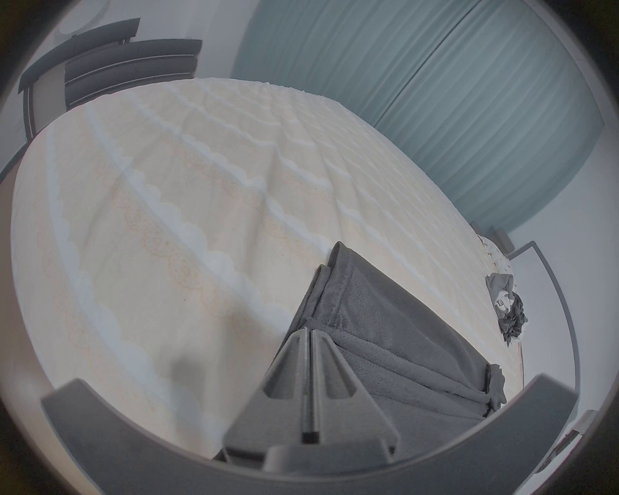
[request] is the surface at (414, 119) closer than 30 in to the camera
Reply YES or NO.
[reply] NO
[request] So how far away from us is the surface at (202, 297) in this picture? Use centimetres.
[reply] 8.8 cm
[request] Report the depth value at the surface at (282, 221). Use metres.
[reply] 0.149 m
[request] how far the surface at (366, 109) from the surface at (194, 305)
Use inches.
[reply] 64.8 in
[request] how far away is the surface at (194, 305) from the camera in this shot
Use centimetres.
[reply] 8.2 cm
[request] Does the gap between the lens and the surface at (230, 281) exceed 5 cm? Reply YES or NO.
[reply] YES
